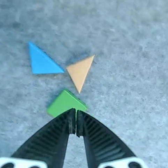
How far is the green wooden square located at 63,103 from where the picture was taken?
18.4 cm

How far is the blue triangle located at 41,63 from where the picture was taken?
17.1 cm

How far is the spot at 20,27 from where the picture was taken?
16.9 cm

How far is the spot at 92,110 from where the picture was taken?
19.7 cm

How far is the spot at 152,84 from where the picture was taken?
19.1 cm

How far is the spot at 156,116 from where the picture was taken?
20.4 cm

